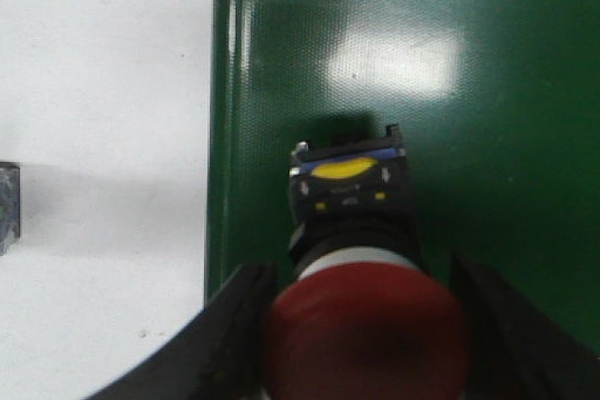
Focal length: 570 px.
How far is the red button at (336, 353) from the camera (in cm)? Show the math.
Real size ≈ 3.7 cm
Endpoints: (263, 353), (469, 353)
Size in pixels = 469 - 263 = 206 px
Depth = focal length * real size / size in pixels = 570 * 3.7 / 206 = 10.2 cm
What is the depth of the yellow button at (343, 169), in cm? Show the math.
Real size ≈ 1.5 cm
Endpoints: (312, 175), (376, 163)
Size in pixels = sqrt((376 - 312)^2 + (175 - 163)^2) = 65 px
Depth = focal length * real size / size in pixels = 570 * 1.5 / 65 = 13.2 cm
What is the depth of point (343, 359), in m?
0.099
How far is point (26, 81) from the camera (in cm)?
23.9
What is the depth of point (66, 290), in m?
0.259
